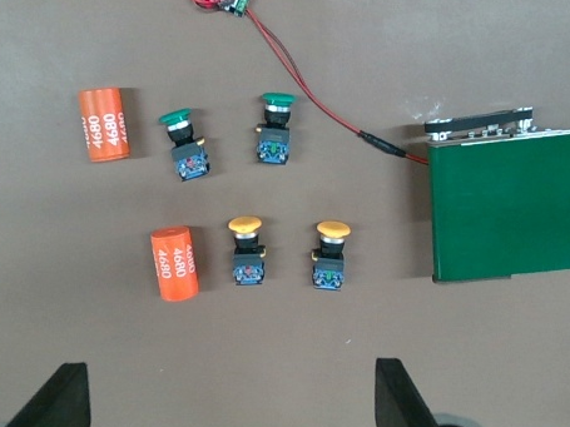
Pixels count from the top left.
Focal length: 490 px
1. Which side of the orange cylinder located at (102, 104) is its far side from the gripper, left or right, as the camera sees it?
Left.
2. From the camera's view, does putting your hand on the right side of the orange cylinder located at (102, 104) and pushing move the orange cylinder located at (102, 104) toward the yellow button located at (332, 229)?
No.
